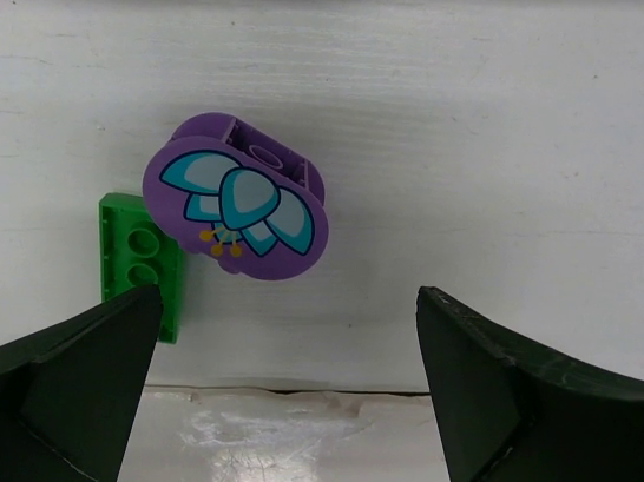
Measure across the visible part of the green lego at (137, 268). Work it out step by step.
Physical size ~ 3.3 cm
Edge pixels: (102, 268), (183, 268)
Size in the image = 183 - 102 = 81 px
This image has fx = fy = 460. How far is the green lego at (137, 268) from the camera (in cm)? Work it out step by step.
Depth = focal length * physical size / size in the image = 460 * 3.3 / 81 = 18.7 cm
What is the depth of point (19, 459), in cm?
7.8
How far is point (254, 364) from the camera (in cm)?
22.5
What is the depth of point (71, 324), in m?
0.11
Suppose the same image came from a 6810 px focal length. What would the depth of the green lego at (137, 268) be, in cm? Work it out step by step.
Depth = focal length * physical size / size in the image = 6810 * 3.3 / 81 = 277.4 cm
